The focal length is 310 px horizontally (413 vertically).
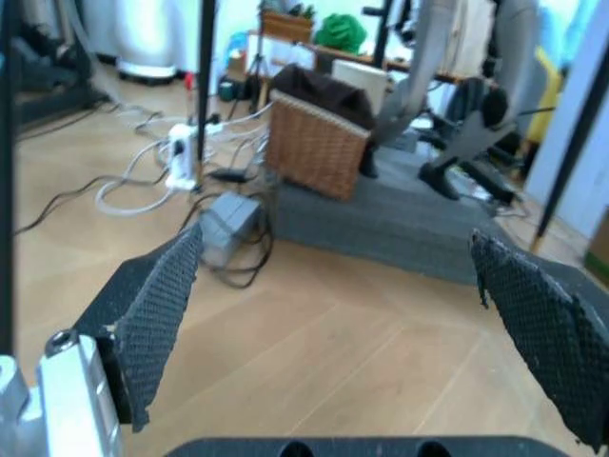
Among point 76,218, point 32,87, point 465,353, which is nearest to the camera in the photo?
point 465,353

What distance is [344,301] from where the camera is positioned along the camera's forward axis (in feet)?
2.644

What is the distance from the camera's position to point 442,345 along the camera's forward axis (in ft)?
2.450

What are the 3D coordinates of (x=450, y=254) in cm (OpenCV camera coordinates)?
(45.4, 5.3, 94.0)

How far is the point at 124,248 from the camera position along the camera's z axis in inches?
31.84

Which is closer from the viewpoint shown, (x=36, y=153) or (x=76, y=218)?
(x=76, y=218)

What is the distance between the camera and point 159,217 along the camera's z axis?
0.945 metres

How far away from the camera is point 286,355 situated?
64.6 centimetres

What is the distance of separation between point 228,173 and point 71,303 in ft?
2.204

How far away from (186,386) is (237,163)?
92.9 cm

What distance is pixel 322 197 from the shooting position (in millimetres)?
963

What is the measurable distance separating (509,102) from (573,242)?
0.792 metres

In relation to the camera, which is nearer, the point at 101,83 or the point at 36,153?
the point at 36,153

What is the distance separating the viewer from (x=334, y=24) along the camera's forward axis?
209.2 cm

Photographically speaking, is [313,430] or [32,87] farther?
[32,87]

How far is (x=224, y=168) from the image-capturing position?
4.289 ft

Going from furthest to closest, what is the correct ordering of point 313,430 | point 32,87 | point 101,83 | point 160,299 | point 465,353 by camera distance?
point 101,83
point 32,87
point 465,353
point 313,430
point 160,299

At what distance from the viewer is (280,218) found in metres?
0.950

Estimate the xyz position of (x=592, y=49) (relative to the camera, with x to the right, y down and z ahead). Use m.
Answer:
(1.434, -0.680, 1.510)

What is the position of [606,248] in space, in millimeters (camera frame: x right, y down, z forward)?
(1148, 46, 1151)

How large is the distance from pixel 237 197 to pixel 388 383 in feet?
2.080

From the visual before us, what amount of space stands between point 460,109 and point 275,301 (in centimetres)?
189.9

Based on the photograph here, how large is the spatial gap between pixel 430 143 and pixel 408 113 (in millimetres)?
966
